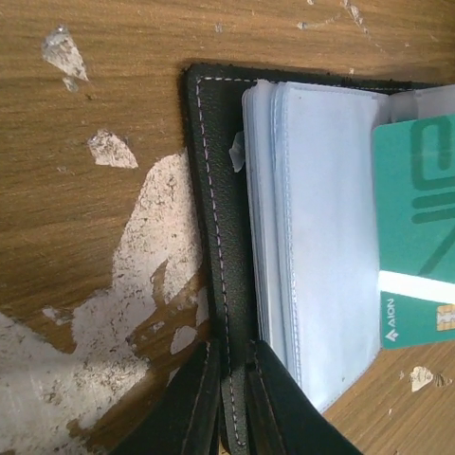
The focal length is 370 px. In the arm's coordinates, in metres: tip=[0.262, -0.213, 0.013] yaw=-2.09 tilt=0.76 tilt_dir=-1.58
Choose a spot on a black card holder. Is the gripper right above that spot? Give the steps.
Black card holder: at (212, 89)
Where the gripper would land: (228, 363)
Error right in the image: about -0.004 m
Error up in the image: about 0.068 m
Image right, in the arm's axes = (cos(yaw), sin(yaw)) = (cos(-2.09), sin(-2.09)) = (-0.496, -0.868)
Image up, in the arm's axes = (-sin(yaw), cos(yaw)) = (0.868, -0.496)
Move = error right * image right + error up * image up = -0.004 * (-0.496, -0.868) + 0.068 * (0.868, -0.496) = (0.061, -0.030) m
Goal = tip + move = (0.262, -0.213) + (0.061, -0.030) = (0.323, -0.243) m
Length of the move = sqrt(0.061^2 + (-0.030)^2) = 0.068 m
Lined up (within 0.02 m)? 0.068 >= 0.02, so no
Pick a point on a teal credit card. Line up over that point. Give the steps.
Teal credit card: at (448, 172)
Where the gripper would land: (228, 363)
Error right in the image: about 0.078 m
Error up in the image: about 0.050 m
Image right, in the arm's axes = (cos(yaw), sin(yaw)) = (cos(-2.09), sin(-2.09)) = (-0.496, -0.868)
Image up, in the arm's axes = (-sin(yaw), cos(yaw)) = (0.868, -0.496)
Move = error right * image right + error up * image up = 0.078 * (-0.496, -0.868) + 0.050 * (0.868, -0.496) = (0.005, -0.093) m
Goal = tip + move = (0.262, -0.213) + (0.005, -0.093) = (0.267, -0.306) m
Length of the move = sqrt(0.005^2 + (-0.093)^2) = 0.093 m
Lined up to begin with (within 0.02 m)? 0.093 >= 0.02, so no
